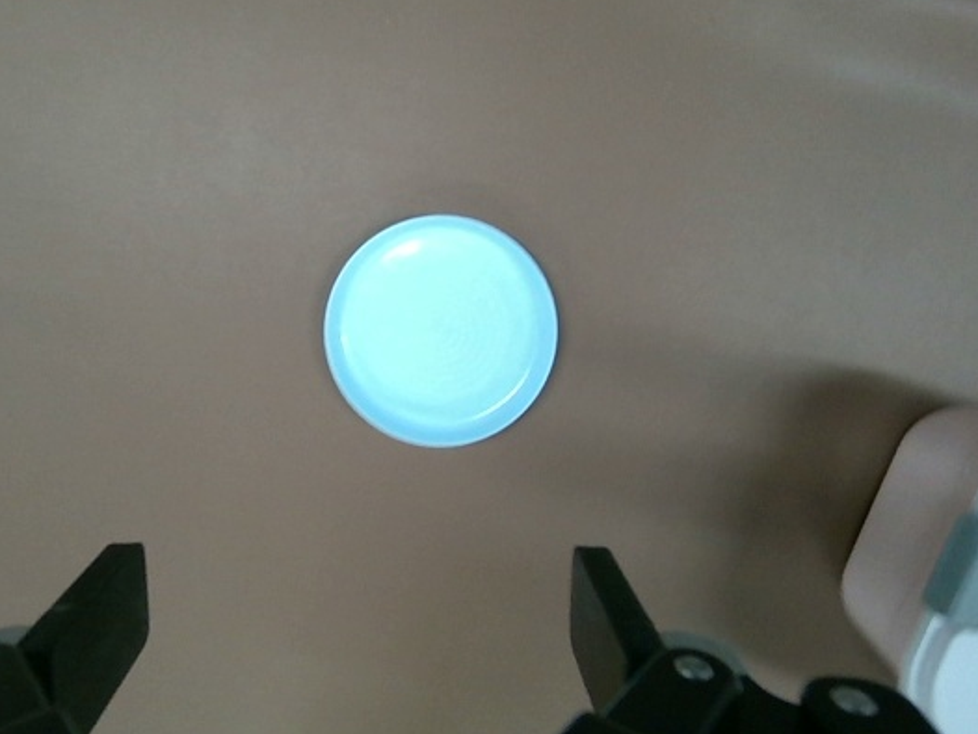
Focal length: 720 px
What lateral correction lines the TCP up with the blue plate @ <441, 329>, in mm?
Right: 40mm.

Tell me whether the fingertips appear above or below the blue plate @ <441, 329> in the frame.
Below.

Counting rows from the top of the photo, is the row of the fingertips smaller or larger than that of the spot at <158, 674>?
Smaller.

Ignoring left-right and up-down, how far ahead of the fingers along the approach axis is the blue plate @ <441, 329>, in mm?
Roughly 428mm.

